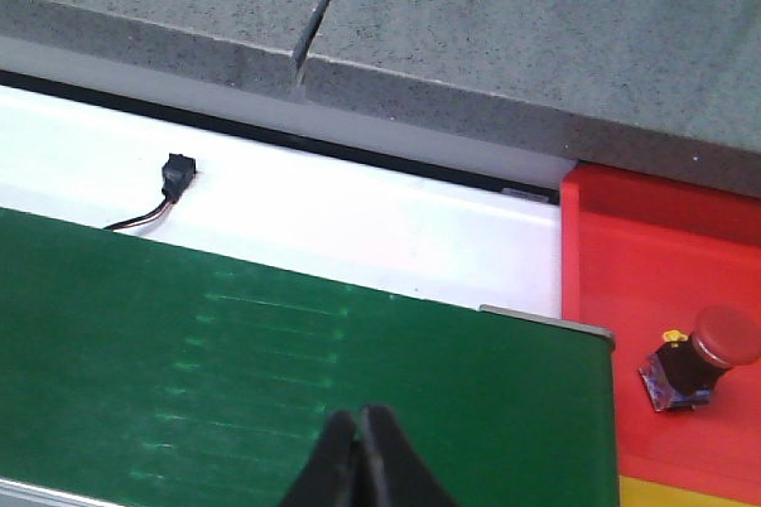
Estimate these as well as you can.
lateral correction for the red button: Right.
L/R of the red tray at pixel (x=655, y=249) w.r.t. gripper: Right.
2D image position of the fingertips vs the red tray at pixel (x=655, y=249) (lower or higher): Lower.
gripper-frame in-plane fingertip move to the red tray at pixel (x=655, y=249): Right: 9.3 inches, then down: 2.8 inches.
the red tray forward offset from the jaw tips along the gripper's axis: 14.4 inches.
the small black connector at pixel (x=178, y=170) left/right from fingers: Left: 5.4 inches.
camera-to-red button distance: 13.8 inches.
